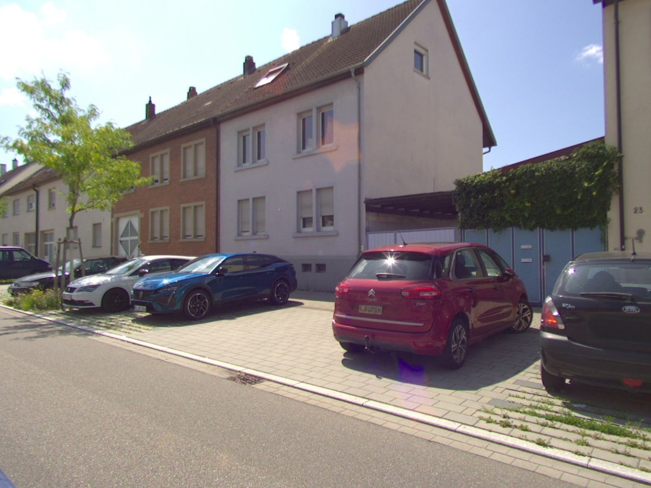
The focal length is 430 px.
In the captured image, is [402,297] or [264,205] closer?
[402,297]

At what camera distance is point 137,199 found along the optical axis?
79.7 ft

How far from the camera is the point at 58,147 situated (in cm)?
1262

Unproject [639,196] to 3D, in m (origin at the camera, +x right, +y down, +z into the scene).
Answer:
(6.82, -1.01, 9.47)

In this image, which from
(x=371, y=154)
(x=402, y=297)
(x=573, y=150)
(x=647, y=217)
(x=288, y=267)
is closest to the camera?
(x=402, y=297)

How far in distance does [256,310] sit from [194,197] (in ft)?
36.8

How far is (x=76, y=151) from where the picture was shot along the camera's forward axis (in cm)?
1191

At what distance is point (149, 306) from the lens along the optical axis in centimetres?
949

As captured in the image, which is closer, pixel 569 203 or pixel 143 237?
pixel 569 203

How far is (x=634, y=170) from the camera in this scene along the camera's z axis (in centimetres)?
953

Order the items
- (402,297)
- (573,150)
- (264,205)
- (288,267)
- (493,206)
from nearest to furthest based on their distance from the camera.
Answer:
(402,297) → (573,150) → (493,206) → (288,267) → (264,205)

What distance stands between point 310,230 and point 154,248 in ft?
36.1

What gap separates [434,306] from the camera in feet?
16.9

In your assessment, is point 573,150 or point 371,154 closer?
point 573,150

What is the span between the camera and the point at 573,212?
404 inches

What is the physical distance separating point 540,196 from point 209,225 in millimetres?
13861

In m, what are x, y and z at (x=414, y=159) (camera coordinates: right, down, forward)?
(3.34, -3.09, 16.43)

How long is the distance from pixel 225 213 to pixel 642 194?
48.5ft

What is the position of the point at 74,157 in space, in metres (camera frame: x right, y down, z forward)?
(-6.52, -2.20, 11.25)

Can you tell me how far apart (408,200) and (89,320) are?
9.08 meters

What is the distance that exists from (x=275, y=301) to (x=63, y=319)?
511 cm

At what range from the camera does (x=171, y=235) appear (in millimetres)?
21914

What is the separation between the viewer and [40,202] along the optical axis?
3485 centimetres
